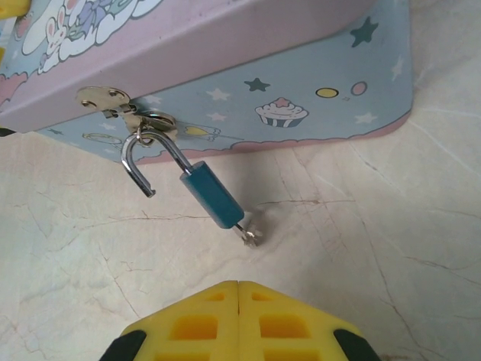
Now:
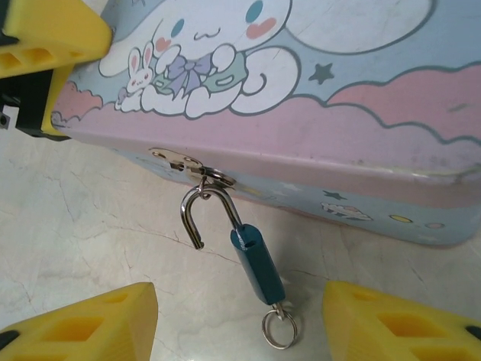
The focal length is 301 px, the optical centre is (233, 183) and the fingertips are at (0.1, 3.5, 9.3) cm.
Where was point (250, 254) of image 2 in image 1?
[196, 180]
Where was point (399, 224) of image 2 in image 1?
[331, 105]
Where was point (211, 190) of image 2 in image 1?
[150, 133]
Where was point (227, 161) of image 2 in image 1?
[143, 71]
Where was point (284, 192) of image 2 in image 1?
[219, 111]
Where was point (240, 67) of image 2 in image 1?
out of view
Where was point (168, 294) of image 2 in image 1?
[147, 271]
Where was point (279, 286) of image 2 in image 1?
[234, 204]
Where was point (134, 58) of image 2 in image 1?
[50, 26]
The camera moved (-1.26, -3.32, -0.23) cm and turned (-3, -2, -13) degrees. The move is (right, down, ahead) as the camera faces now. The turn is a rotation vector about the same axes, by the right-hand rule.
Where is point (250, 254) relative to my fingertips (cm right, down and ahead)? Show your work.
Match in image 1: (196, 180)
Lens distortion: small
Without the rotation = (196, 180) rotated by (3, 2, 13) degrees = (210, 157)
Shift in y = 157 - 254 = -97 px
Pixels from centre = 157 - 183 = -26 px
Depth = (focal length × move down - pixels from centre × move ahead) / shift = (301 × (-3.32) - (-26) × (-0.23)) / (-97) = (-999.32 - 5.98) / (-97) = -1005.3 / (-97) = 10.4 cm
Right of the camera = (x - centre x) × depth / focal length = (250 - 233) × 10.4 / 301 = 0.6 cm
Down from the camera = (y - centre y) × depth / focal length = (254 - 183) × 10.4 / 301 = 2.5 cm
Offset = (right, down, depth) - fingertips = (0.6, 2.5, 10.4) - (0.1, 3.5, 9.3) = (0.5, -1.0, 1.1) cm
Between the fingers? maybe
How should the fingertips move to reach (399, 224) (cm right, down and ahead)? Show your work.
Match in image 1: (331, 105)
Lens distortion: small
Without the rotation = (331, 105) rotated by (3, 2, 13) degrees = (361, 113)
Shift in y = 113 - 224 = -111 px
Pixels from centre = 113 - 183 = -70 px
Depth = (focal length × move down - pixels from centre × move ahead) / shift = (301 × (-3.32) - (-70) × (-0.23)) / (-111) = (-999.32 - 16.1) / (-111) = -1015.42 / (-111) = 9.1 cm
Right of the camera = (x - centre x) × depth / focal length = (399 - 233) × 9.1 / 301 = 5.0 cm
Down from the camera = (y - centre y) × depth / focal length = (224 - 183) × 9.1 / 301 = 1.2 cm
Offset = (right, down, depth) - fingertips = (5.0, 1.2, 9.1) - (0.1, 3.5, 9.3) = (4.9, -2.3, -0.2) cm
Between the fingers? no
